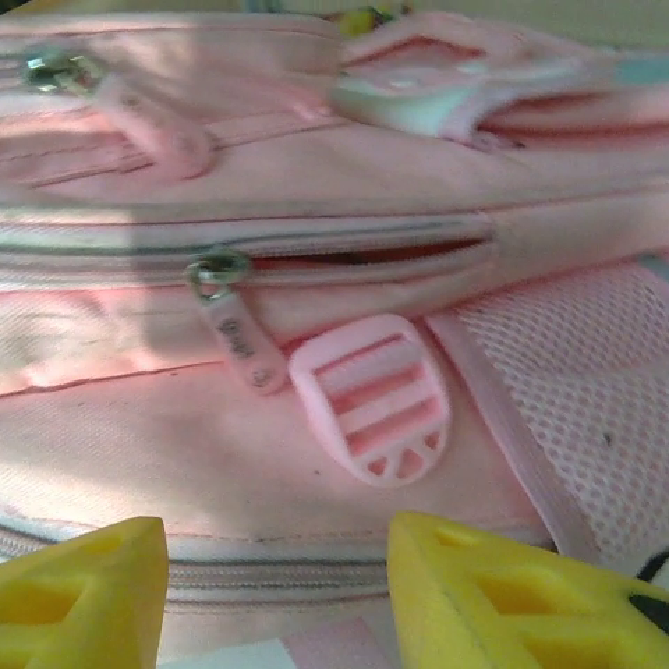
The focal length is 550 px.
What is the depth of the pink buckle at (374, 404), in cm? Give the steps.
Actual size ≈ 3.5 cm
Endpoints: (311, 430), (443, 377)
Size in the image = √((443 − 311)² + (430 − 377)²) = 142 px
Depth = focal length × actual size / size in the image = 550 × 3.5 / 142 = 13.6 cm
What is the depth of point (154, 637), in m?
0.086
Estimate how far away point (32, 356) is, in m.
0.129
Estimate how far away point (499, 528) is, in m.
0.134
